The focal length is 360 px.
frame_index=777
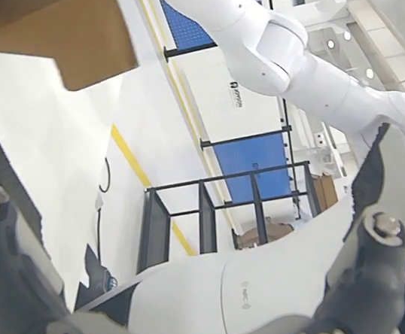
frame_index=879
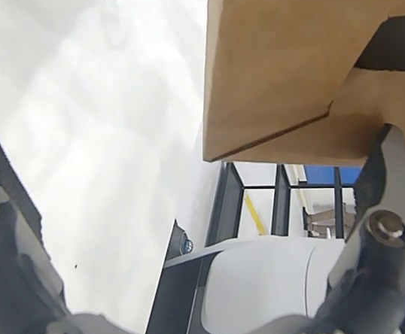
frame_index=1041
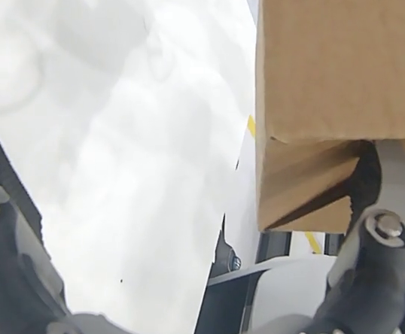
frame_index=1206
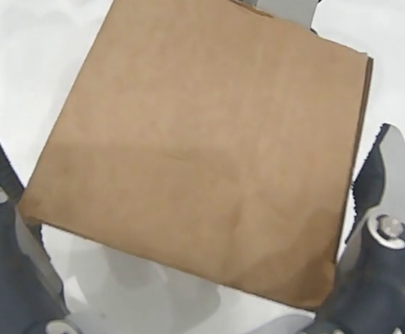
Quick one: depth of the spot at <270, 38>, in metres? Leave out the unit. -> 0.110
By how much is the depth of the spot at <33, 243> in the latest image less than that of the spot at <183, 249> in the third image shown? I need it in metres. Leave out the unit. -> 0.363
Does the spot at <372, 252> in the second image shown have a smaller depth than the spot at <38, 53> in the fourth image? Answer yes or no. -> yes
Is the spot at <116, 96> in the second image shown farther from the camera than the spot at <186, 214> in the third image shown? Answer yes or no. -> no
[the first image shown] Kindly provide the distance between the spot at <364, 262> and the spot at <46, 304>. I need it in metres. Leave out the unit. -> 0.064
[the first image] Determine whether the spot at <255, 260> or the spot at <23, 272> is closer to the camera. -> spot at <23, 272>
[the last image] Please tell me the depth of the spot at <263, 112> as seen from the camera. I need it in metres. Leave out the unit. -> 0.104
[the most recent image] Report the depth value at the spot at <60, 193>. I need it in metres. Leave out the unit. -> 0.090
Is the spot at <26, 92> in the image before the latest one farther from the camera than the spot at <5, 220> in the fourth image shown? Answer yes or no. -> yes
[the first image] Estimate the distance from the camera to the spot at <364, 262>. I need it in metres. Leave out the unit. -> 0.080
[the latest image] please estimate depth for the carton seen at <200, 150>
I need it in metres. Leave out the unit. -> 0.097
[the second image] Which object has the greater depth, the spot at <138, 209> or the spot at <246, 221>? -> spot at <246, 221>
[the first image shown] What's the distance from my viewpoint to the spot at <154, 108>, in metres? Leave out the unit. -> 3.102
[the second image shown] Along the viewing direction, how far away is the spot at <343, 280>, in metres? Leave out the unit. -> 0.082
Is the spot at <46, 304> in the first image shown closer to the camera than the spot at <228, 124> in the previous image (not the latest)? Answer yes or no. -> yes
